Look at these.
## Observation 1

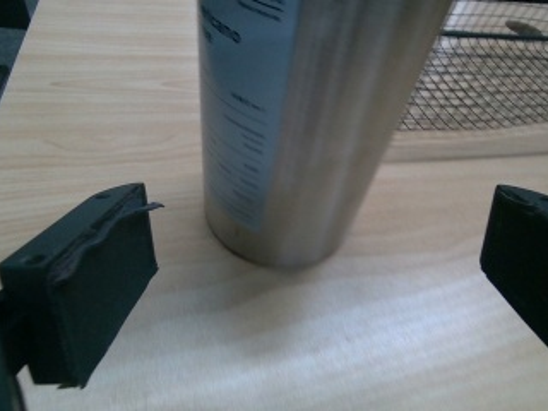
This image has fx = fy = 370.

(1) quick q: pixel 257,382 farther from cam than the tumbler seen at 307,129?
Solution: Yes.
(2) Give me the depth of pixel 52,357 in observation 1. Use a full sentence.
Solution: The distance from the camera to pixel 52,357 in observation 1 is 67 millimeters.
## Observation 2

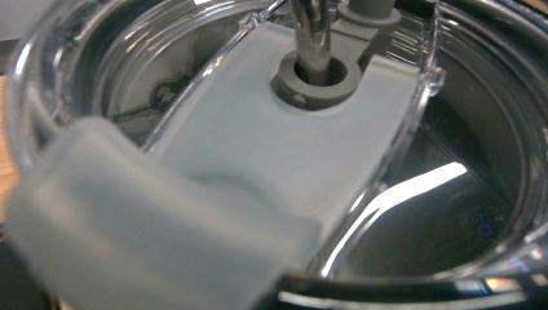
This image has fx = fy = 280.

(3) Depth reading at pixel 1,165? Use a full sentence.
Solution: Seen from the camera, pixel 1,165 lies at a depth of 257 millimeters.
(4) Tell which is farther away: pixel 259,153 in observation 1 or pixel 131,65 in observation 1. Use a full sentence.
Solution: Depth comparison of pixel 259,153 in observation 1 and pixel 131,65 in observation 1: the farther is pixel 131,65 in observation 1.
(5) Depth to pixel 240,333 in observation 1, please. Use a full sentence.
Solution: Pixel 240,333 in observation 1 appears at a camera distance of 175 millimeters.
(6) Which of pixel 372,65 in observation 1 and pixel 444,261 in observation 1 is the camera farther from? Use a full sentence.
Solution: Of pixel 372,65 in observation 1 and pixel 444,261 in observation 1, the one sitting further away is pixel 444,261 in observation 1.
